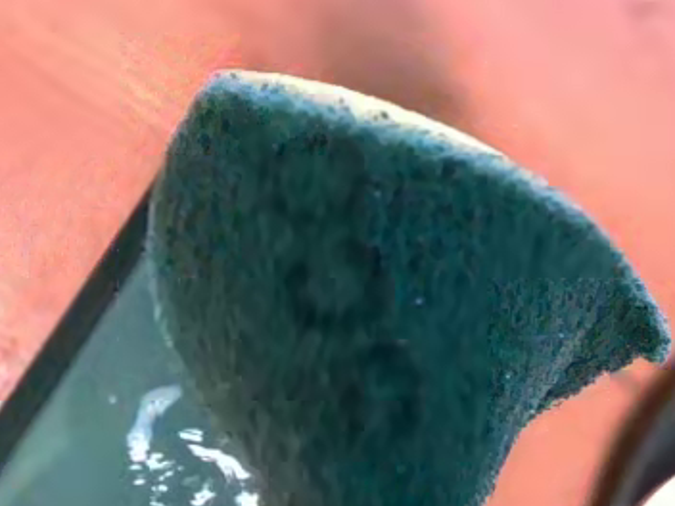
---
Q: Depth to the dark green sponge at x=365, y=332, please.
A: Roughly 66 millimeters.
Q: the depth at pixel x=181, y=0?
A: It's roughly 359 millimeters from the lens.
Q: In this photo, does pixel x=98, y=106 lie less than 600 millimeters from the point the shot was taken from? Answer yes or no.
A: Yes.
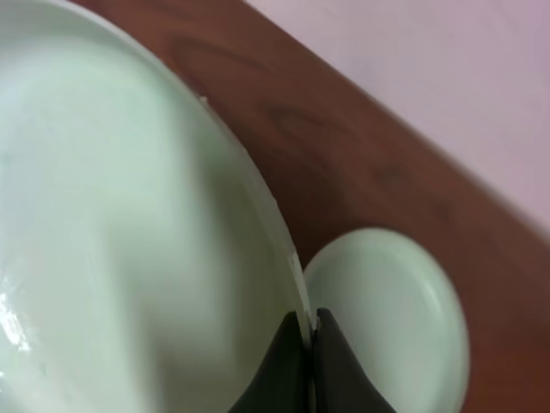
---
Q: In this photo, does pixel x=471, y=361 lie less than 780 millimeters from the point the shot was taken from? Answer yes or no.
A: Yes.
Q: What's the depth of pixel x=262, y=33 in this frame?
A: I'd say 398 millimeters.
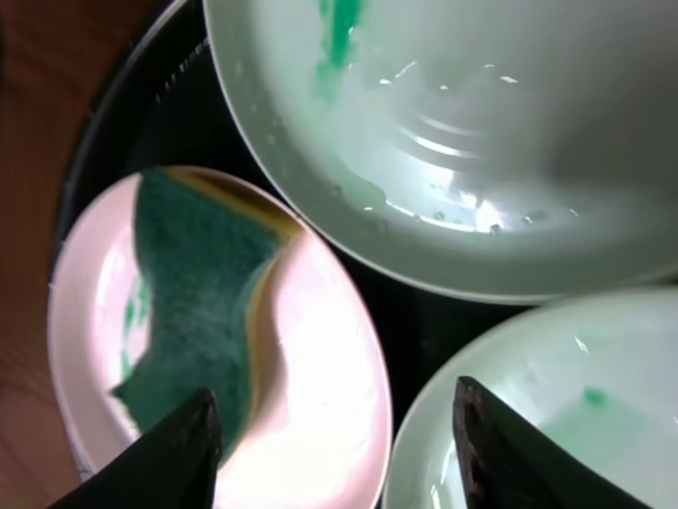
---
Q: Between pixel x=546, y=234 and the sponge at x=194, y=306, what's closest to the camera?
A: Pixel x=546, y=234 is the nearer one.
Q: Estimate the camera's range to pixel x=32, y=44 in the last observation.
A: That's 244 millimeters.
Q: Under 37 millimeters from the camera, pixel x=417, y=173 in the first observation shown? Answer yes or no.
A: No.
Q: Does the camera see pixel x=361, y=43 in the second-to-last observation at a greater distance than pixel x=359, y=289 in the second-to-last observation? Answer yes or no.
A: Yes.
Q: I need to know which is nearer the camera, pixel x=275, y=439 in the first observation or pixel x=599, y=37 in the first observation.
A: Going with pixel x=275, y=439 in the first observation.
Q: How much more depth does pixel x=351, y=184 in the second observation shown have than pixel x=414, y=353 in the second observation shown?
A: Roughly 50 millimeters.
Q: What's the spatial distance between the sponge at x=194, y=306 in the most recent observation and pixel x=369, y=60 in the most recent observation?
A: About 108 millimeters.
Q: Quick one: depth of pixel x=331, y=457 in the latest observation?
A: Approximately 192 millimeters.
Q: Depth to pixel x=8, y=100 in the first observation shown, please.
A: Depth: 327 millimeters.
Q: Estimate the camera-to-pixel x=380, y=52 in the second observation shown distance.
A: It's about 376 millimeters away.
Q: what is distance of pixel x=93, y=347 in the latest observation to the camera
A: Maybe 242 millimeters.
